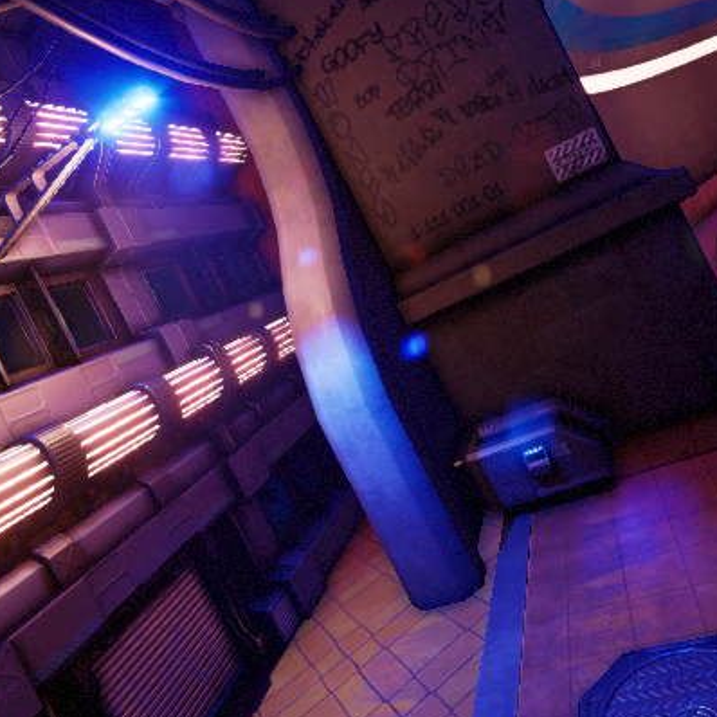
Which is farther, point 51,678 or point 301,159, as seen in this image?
point 301,159

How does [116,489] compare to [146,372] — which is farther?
[146,372]

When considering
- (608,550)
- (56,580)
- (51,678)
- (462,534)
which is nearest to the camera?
(51,678)

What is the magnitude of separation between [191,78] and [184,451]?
19.3 ft

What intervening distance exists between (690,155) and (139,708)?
34407mm

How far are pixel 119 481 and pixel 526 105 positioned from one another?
29.8 feet

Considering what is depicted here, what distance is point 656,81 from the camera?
98.6ft

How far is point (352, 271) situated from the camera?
29.5ft

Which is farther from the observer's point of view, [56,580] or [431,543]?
[431,543]

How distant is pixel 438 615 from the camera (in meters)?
8.47

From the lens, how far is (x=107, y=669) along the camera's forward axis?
764 centimetres

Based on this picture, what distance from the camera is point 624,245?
9675mm

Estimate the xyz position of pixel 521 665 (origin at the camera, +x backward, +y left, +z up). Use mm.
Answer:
(-6852, -1805, -3356)

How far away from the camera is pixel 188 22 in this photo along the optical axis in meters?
9.83

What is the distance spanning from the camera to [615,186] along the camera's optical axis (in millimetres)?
9536

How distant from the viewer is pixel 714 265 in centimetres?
1865

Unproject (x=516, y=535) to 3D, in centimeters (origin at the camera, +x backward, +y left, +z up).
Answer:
(-934, -244, -269)

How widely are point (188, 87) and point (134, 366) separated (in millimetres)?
8664

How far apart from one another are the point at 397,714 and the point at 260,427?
5627 millimetres

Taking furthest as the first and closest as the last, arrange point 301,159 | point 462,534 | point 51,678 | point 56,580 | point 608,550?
point 301,159, point 462,534, point 608,550, point 56,580, point 51,678

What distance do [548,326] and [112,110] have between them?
784 centimetres

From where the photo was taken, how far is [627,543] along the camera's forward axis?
7875 mm

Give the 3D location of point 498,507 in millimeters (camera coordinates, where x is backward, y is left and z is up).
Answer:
(-9803, -2279, -2367)
